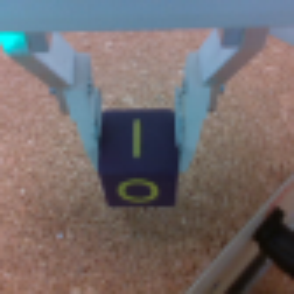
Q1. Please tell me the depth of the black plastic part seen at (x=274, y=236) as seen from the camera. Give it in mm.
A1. Around 279 millimeters

